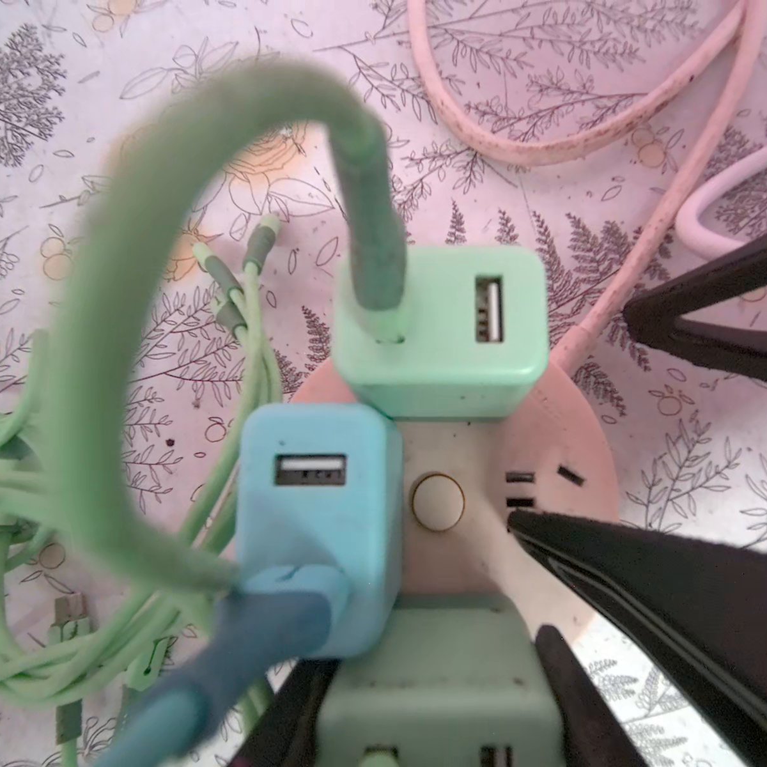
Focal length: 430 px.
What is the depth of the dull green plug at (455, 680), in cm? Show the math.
Actual span ≈ 3.6 cm
Endpoints: (332, 680), (546, 680)
Span in pixels = 546 − 332 = 214 px
Distance = focal length × actual span / span in pixels = 430 × 3.6 / 214 = 7.2 cm
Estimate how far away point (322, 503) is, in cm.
7.8
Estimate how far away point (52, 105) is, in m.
0.166
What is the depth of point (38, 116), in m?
0.165
